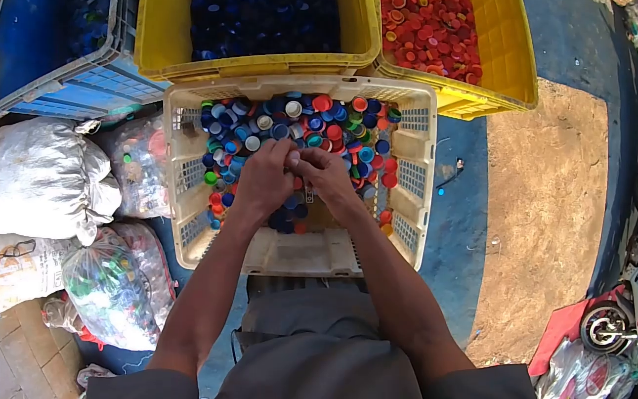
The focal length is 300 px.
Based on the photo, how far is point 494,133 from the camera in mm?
1358

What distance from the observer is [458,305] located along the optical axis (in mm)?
1423

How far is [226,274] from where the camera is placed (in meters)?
0.380

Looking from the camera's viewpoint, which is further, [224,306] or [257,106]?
[257,106]

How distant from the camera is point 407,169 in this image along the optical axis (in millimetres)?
614

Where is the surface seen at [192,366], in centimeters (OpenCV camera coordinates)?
(-14.6, 20.6, 30.5)

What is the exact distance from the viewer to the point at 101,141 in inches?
37.08

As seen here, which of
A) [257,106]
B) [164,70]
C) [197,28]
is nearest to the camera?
[164,70]

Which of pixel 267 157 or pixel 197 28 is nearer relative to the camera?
pixel 267 157

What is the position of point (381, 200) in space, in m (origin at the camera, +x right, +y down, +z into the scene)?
(0.149, 0.001, 0.711)

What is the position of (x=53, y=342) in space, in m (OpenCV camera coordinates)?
(-1.498, 0.848, 1.096)

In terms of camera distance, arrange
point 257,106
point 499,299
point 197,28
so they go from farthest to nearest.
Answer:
point 499,299, point 197,28, point 257,106

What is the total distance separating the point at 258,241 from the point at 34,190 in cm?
66.6

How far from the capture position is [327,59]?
1.485 feet

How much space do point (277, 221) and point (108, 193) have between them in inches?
27.38

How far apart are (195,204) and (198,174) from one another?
0.075m

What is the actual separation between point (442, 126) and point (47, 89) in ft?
4.828

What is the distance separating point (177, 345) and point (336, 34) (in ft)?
2.439

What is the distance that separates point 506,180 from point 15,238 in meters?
2.302

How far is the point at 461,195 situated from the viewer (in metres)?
1.379

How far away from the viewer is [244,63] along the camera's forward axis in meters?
0.440

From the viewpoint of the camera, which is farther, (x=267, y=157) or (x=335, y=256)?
(x=335, y=256)

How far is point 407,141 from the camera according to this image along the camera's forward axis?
574mm
